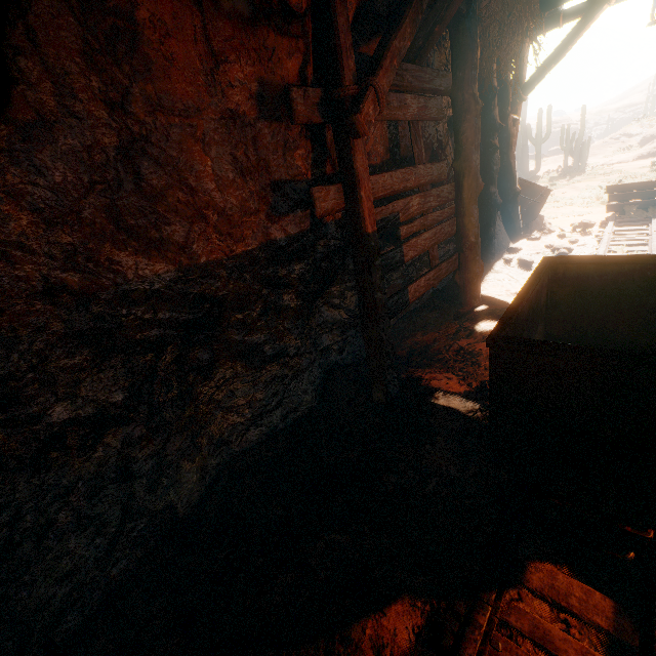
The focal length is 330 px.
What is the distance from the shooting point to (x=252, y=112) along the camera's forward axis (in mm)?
2545

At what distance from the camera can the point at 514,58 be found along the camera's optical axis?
4.09 m

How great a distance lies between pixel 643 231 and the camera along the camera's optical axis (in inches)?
271

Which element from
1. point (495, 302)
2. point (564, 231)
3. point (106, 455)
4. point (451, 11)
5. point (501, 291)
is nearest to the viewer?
point (106, 455)

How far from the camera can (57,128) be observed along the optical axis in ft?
5.98

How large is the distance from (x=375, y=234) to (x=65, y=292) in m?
2.41

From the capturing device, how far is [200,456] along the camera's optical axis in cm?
305

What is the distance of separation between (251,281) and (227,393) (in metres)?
1.19

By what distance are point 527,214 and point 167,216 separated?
9.36m

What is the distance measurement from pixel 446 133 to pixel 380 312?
3.83 metres

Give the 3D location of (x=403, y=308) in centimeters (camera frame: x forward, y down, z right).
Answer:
(404, -25, 93)

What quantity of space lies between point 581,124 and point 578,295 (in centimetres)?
2630

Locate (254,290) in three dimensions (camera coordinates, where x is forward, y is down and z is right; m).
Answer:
(3.00, -0.34, -0.67)

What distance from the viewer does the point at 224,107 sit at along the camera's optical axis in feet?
7.69

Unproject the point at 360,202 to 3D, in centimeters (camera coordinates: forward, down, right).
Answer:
(290, -111, 29)

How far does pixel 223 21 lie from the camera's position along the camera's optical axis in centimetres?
218

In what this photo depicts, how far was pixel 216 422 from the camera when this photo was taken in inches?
129

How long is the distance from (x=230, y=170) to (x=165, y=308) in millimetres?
1158

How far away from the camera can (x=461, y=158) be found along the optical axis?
4449 mm

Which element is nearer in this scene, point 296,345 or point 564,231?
point 296,345

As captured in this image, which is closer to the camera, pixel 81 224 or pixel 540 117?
pixel 81 224

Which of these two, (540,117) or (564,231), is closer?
(564,231)

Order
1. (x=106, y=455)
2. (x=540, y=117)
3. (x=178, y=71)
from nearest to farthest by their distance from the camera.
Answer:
1. (x=178, y=71)
2. (x=106, y=455)
3. (x=540, y=117)
